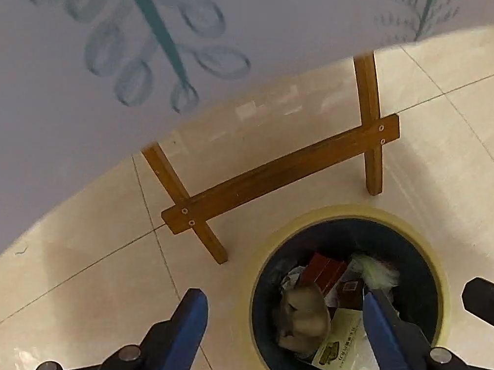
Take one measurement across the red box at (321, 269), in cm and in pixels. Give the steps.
Actual span ≈ 5.2 cm
Opposite edges: (309, 261), (338, 280)
Apparent span = sqrt((338 - 309)^2 + (280 - 261)^2) = 35 px
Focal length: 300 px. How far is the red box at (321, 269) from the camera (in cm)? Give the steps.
Depth = focal length * actual span / apparent span = 300 * 5.2 / 35 = 44.6 cm
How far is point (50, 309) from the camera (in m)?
0.573
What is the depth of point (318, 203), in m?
0.590
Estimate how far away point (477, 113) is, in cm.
62.4
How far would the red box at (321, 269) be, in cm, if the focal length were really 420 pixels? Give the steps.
Depth = focal length * actual span / apparent span = 420 * 5.2 / 35 = 62.4 cm
